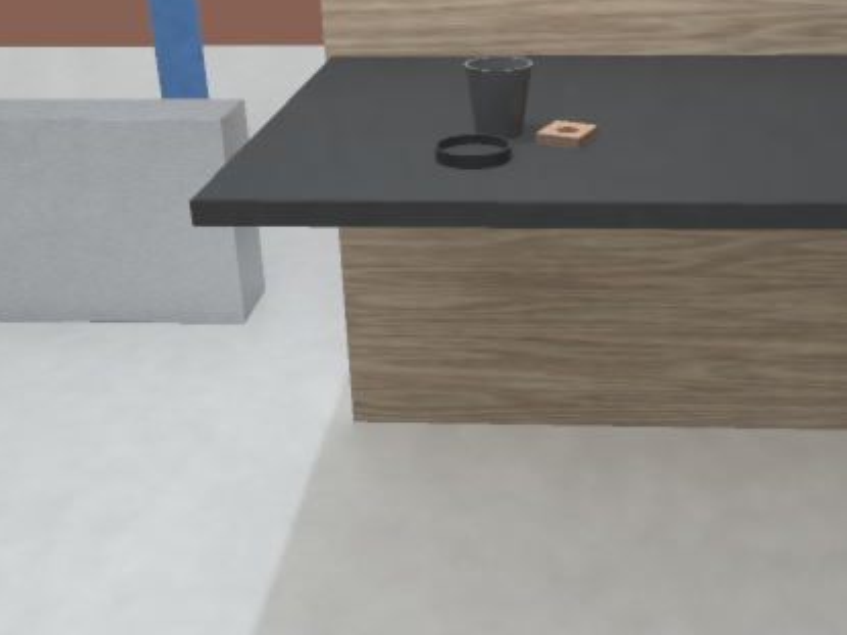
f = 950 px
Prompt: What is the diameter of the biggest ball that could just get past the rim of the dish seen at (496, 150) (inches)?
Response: 3.2

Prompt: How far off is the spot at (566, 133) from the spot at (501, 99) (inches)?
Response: 3.4

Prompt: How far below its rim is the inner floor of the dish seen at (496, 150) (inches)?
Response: 0.5

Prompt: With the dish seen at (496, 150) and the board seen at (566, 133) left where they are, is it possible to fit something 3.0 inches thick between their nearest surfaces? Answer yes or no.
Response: no

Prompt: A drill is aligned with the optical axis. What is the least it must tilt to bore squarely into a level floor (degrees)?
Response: 63

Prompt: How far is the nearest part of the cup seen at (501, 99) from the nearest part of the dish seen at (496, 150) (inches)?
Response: 1.2

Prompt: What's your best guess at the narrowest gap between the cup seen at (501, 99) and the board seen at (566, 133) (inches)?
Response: 1.2

